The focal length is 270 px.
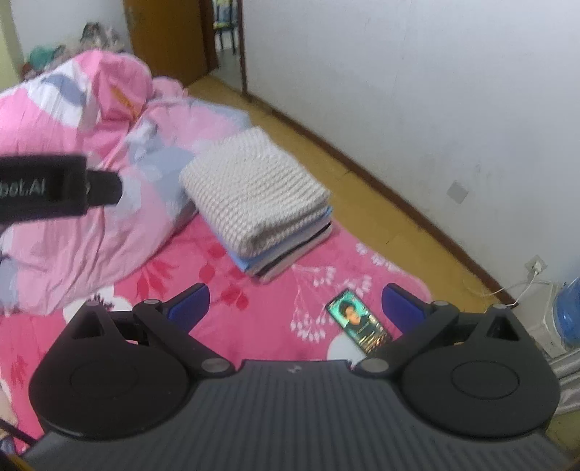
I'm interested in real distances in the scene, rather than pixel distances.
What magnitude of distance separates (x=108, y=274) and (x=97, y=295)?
0.07 metres

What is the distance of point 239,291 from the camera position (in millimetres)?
564

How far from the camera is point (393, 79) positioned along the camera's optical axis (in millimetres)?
1012

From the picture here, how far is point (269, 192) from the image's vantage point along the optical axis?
50.2 cm

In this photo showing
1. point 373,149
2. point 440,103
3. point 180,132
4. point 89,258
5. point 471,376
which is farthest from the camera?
point 373,149

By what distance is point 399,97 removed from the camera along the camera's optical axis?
3.442 feet

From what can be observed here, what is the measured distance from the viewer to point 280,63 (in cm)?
156.3

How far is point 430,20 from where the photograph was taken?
0.69m

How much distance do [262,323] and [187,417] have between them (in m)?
0.50

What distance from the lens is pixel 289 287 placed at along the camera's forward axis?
0.55 metres

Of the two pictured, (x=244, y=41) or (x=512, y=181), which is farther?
(x=244, y=41)

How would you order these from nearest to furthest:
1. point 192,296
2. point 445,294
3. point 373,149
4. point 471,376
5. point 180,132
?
point 471,376
point 192,296
point 180,132
point 445,294
point 373,149

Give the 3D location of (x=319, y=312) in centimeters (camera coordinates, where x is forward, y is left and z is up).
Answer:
(51.9, -5.2, -18.0)

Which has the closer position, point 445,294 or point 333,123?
point 445,294

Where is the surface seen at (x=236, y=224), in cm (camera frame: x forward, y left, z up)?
(44.3, 9.3, -0.4)

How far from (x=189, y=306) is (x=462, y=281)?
148.1cm

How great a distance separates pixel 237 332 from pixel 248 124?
625 mm

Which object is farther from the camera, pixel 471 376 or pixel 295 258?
pixel 295 258

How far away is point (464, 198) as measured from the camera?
3.469 feet

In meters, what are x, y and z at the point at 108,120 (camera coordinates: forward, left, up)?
(0.611, 0.534, 0.294)

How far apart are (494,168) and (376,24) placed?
764mm

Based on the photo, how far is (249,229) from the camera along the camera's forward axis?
429mm

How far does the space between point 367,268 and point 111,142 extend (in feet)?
2.50
